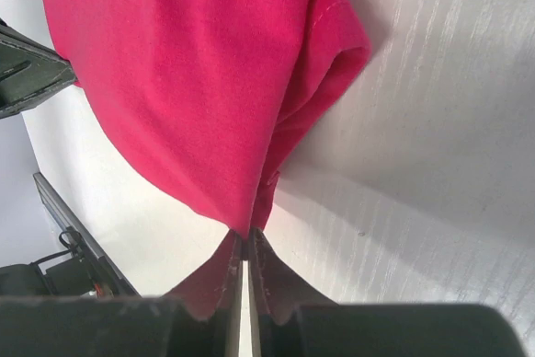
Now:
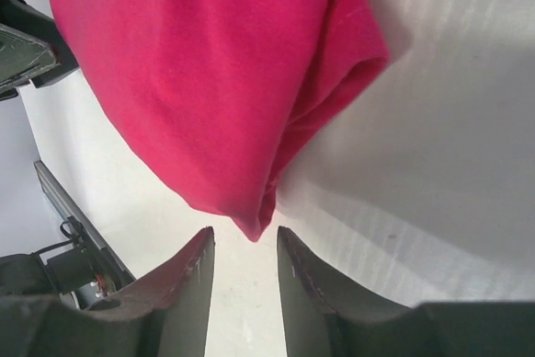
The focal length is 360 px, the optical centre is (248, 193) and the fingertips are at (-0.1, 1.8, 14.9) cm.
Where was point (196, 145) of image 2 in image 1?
[186, 152]
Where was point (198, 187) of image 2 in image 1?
[191, 193]
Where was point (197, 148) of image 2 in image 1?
[187, 155]
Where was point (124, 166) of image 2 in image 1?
[120, 176]
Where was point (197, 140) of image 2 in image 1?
[187, 147]
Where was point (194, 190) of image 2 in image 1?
[188, 196]
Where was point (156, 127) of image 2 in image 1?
[148, 136]
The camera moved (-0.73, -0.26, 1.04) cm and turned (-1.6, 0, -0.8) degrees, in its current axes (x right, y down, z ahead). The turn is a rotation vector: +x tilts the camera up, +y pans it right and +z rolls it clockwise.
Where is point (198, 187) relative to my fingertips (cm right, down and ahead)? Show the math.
In image 1: (191, 193)
Lens distortion: small
Without the rotation = (191, 193) rotated by (1.6, 0, 0.8) degrees = (191, 182)
Disparity in x = 191 - 198 = -7 px, too small to triangulate
Estimated depth ≈ 15.5 cm
Right of the camera = (x - centre x) × depth / focal length = (198 - 248) × 15.5 / 360 = -2.2 cm
Down from the camera = (y - centre y) × depth / focal length = (187 - 193) × 15.5 / 360 = -0.3 cm
Offset = (right, down, depth) - fingertips = (-2.2, -0.3, 15.5) - (-0.1, 1.8, 14.9) = (-2.1, -2.1, 0.6) cm
Would closing now pinch that exact spot? no
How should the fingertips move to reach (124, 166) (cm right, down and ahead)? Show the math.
In image 1: (120, 176)
Lens distortion: small
Without the rotation = (120, 176) rotated by (1.6, 0, 0.8) degrees = (120, 164)
Disparity in x = 120 - 124 = -4 px, too small to triangulate
Estimated depth ≈ 33.9 cm
Right of the camera = (x - centre x) × depth / focal length = (124 - 248) × 33.9 / 360 = -11.7 cm
Down from the camera = (y - centre y) × depth / focal length = (166 - 193) × 33.9 / 360 = -2.5 cm
Offset = (right, down, depth) - fingertips = (-11.7, -2.5, 33.9) - (-0.1, 1.8, 14.9) = (-11.6, -4.3, 19.0) cm
Would closing now pinch that exact spot? no
